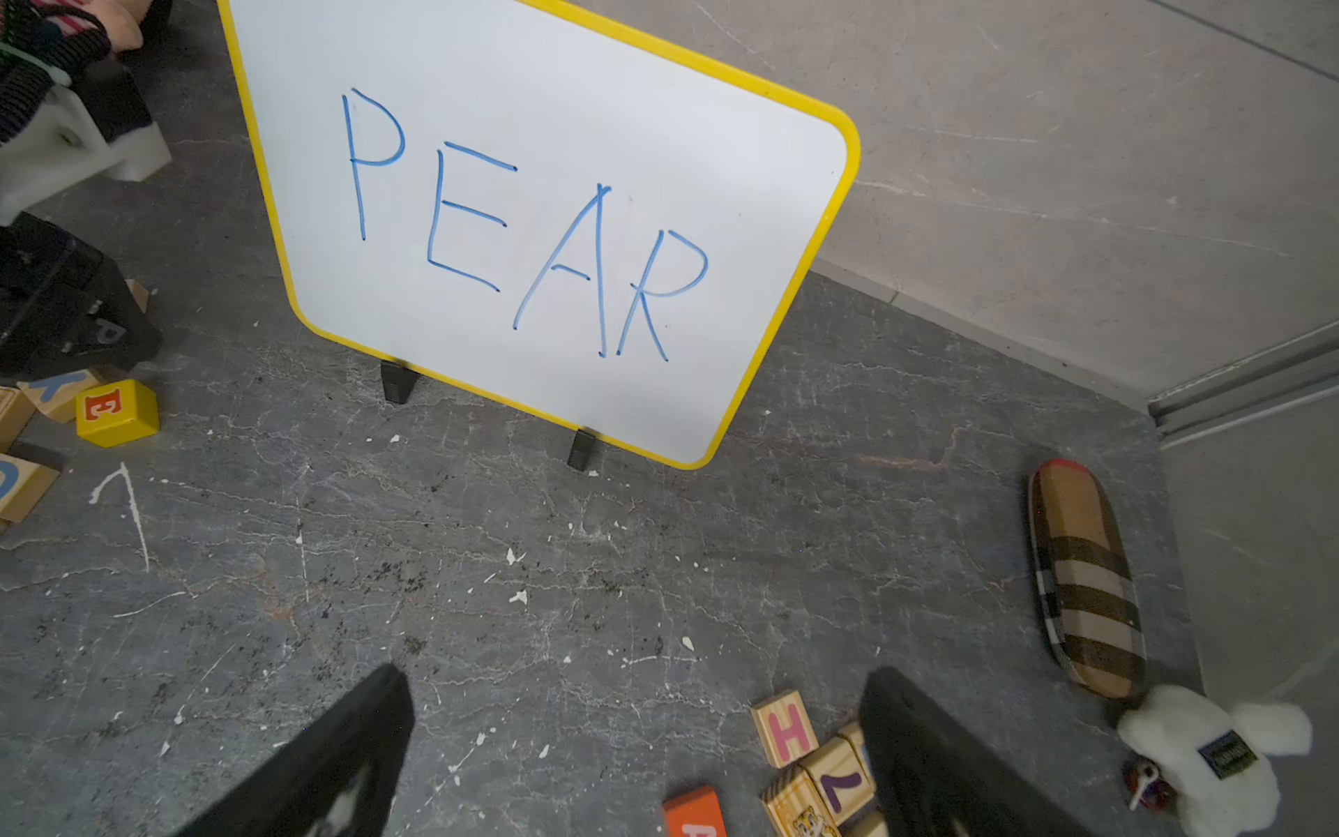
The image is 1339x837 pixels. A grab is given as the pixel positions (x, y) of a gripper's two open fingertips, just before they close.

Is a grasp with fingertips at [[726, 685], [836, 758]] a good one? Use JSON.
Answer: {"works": false, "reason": "blocked"}

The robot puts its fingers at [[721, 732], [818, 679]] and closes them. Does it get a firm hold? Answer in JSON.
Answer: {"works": true}

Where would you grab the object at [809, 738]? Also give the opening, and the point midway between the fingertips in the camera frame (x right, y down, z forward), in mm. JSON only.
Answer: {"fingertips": [[742, 744], [814, 707]], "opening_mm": 53, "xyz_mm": [84, 178, 292]}

